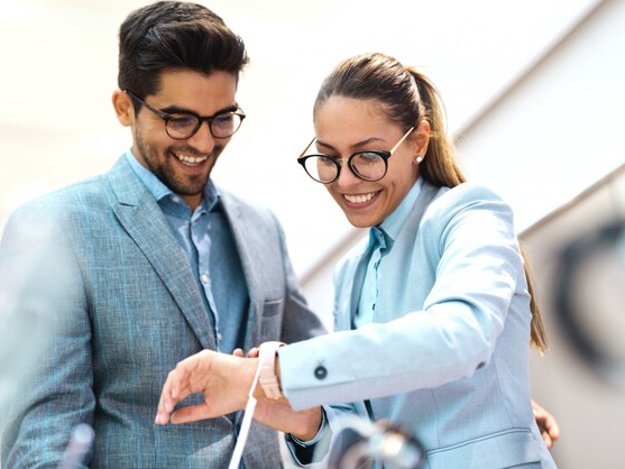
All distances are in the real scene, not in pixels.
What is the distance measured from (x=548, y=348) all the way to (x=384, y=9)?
1373mm

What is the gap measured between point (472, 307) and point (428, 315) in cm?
6

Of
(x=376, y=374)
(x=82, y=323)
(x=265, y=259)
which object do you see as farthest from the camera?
(x=265, y=259)

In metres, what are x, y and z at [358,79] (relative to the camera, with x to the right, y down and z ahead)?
(0.07, -0.24, 1.38)

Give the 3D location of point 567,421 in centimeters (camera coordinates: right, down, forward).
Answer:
(51, 38, 177)

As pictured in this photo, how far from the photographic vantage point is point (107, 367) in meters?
1.43

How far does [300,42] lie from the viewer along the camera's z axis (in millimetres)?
2867

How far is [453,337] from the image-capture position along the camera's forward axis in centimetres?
101

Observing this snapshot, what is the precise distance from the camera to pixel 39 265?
1448 mm

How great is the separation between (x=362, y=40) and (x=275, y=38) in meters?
0.30

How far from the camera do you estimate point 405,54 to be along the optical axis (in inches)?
103

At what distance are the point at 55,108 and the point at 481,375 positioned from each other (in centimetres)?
240

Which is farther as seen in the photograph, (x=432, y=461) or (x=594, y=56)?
(x=594, y=56)

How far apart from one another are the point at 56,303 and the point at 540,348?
79 cm

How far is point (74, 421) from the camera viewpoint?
4.41 ft

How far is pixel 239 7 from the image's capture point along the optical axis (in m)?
2.74

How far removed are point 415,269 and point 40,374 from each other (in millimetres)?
606

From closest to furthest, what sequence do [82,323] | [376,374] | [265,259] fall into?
[376,374] < [82,323] < [265,259]

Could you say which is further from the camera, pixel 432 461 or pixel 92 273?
pixel 92 273

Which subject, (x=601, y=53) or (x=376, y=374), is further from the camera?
(x=601, y=53)

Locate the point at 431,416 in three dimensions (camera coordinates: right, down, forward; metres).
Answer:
(0.16, 0.24, 1.16)

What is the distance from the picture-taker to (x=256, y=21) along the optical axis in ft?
9.18

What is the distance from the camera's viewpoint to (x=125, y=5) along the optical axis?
273cm
